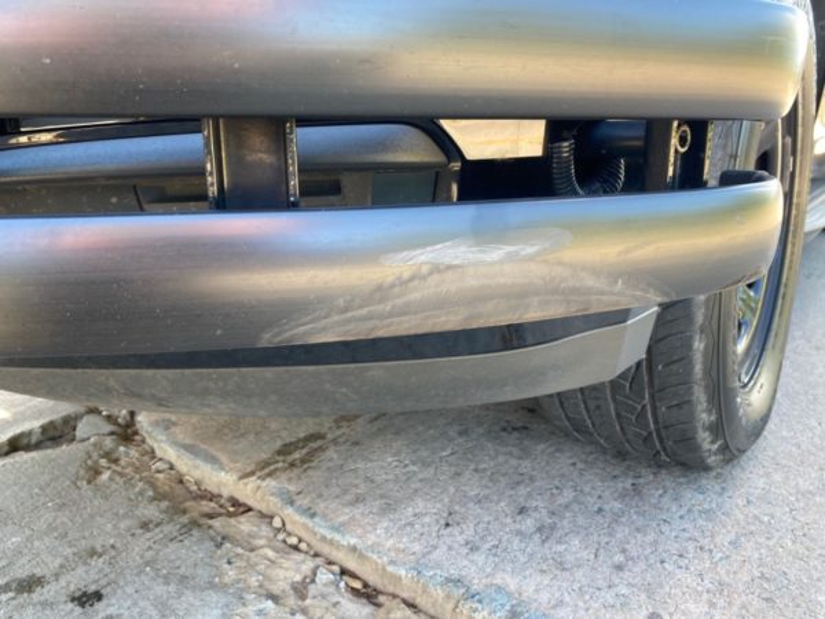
The distance between the lens and the black corrugated hose is 1.77 metres.
Out of the metal bracket seen at (252, 164) and the front tire, the one further from the camera is the front tire.
The direct distance between the black corrugated hose seen at (589, 186) and the metal bracket seen at (252, 164) works out to 0.64 metres.
From the viewpoint of this photo, the spot at pixel (506, 376) is 1.48 metres away.
The distance from the camera to the spot at pixel (697, 348) is 1.78 metres.
The distance from the camera to the spot at pixel (607, 171) is 1.80 metres.
